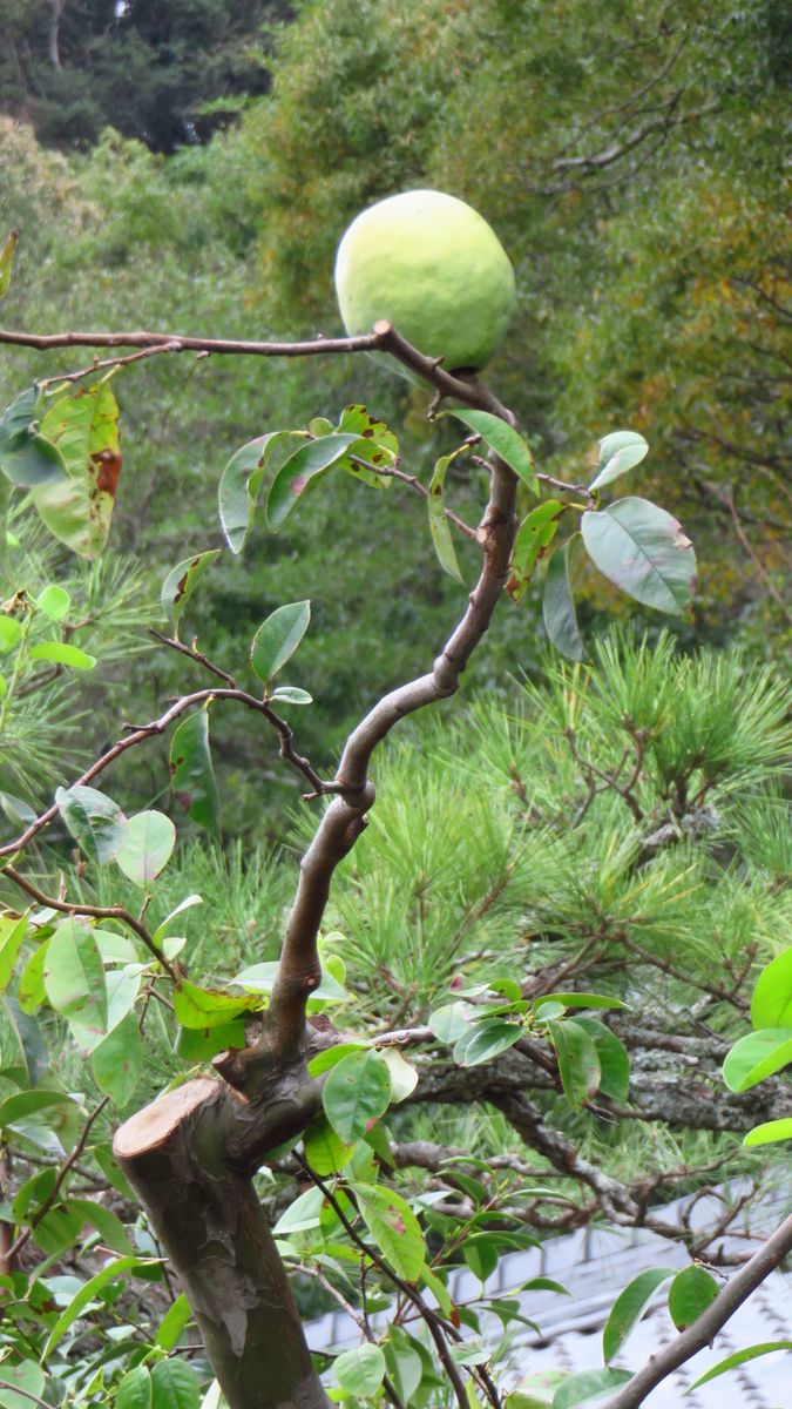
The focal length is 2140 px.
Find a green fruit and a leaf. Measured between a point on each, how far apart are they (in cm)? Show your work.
Green fruit: pixel (427, 277), depth ≈ 111.2 cm
Leaf: pixel (83, 470), depth ≈ 112.2 cm
Offset across the image ≈ 20.5 cm
Depth offset = 112.2 - 111.2 = 1.0 cm
Total distance = √(offset across the image² + depth offset²) = √(20.5² + 1.0²) = 20.5 cm
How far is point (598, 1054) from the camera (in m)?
1.415
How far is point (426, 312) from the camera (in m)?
1.113
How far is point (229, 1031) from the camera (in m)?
1.361
